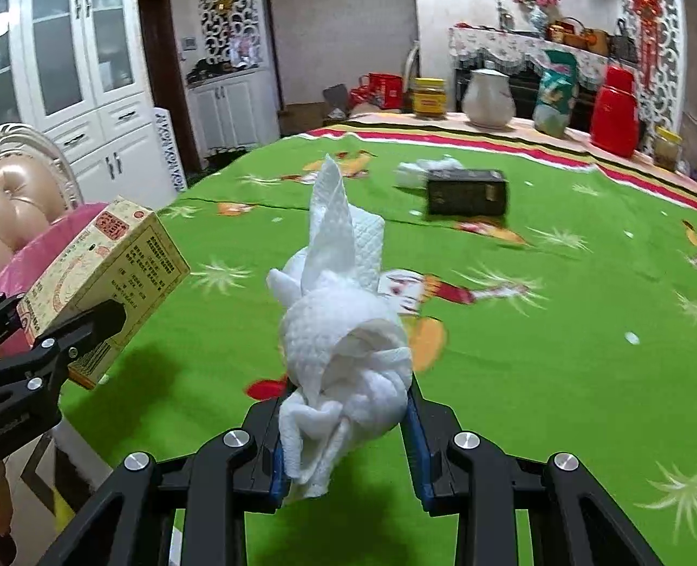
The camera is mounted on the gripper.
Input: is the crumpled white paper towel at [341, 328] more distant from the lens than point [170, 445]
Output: No
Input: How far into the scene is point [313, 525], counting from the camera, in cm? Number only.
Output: 11.6
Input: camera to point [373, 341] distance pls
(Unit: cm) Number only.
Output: 9.5
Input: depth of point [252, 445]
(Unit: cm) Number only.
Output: 7.2
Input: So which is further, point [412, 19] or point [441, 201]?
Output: point [412, 19]
